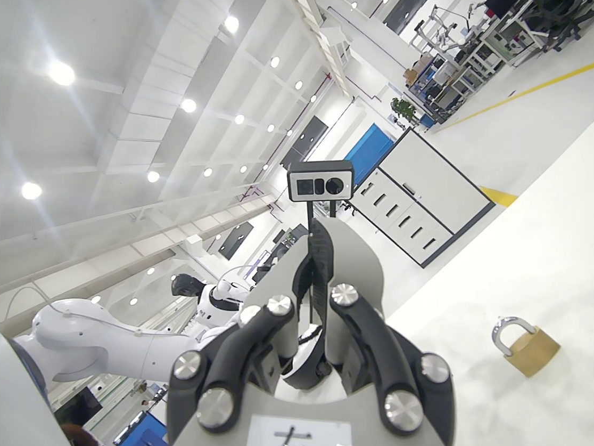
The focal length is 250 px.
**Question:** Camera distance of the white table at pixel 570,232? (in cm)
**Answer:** Approximately 30.1cm

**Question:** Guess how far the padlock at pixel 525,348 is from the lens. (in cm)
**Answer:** Approximately 22.9cm

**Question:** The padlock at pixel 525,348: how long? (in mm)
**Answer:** Approximately 61mm

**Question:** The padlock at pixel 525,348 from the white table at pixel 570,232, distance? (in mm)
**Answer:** Approximately 181mm

